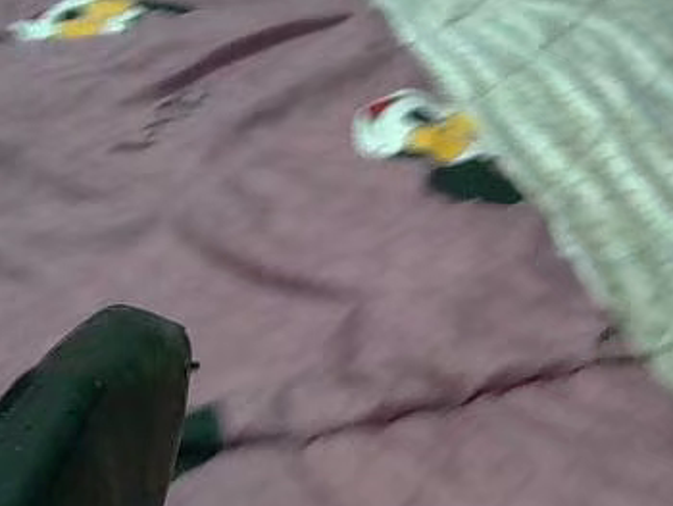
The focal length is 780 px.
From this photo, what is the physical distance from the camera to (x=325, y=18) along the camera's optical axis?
57.3cm

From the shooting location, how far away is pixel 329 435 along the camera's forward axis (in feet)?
0.809

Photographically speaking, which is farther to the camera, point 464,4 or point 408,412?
point 464,4

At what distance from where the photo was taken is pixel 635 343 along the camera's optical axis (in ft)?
1.063

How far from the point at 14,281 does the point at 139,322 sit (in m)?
0.283

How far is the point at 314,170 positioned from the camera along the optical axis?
0.410 metres

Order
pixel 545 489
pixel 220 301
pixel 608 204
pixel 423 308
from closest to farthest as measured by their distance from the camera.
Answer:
pixel 545 489 < pixel 423 308 < pixel 220 301 < pixel 608 204

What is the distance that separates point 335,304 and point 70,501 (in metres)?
0.241

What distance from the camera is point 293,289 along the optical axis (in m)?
0.322

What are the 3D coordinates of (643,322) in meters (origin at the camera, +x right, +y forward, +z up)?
(0.134, 0.334, -0.030)

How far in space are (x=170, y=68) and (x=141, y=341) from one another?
464 mm

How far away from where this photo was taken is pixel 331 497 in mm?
226

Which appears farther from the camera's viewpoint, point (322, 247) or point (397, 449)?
point (322, 247)

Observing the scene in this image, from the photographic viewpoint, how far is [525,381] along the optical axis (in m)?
0.262

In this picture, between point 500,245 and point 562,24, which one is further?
point 562,24

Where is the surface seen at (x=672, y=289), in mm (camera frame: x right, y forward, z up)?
(154, 351, -17)

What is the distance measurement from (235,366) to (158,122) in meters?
0.225

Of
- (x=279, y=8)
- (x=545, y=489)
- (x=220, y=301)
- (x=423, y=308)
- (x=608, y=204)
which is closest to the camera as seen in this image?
(x=545, y=489)

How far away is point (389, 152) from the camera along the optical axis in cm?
42.4

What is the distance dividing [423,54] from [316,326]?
34.8 cm

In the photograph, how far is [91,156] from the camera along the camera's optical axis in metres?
0.427

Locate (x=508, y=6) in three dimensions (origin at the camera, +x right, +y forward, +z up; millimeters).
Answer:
(146, 663, 207)

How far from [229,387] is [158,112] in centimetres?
24.9
